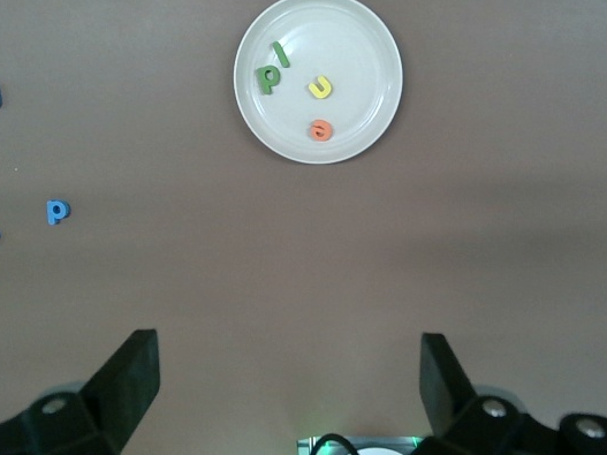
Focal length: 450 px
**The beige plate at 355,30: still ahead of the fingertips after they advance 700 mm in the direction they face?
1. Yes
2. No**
2.

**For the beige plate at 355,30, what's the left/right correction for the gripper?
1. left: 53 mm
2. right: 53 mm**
2.

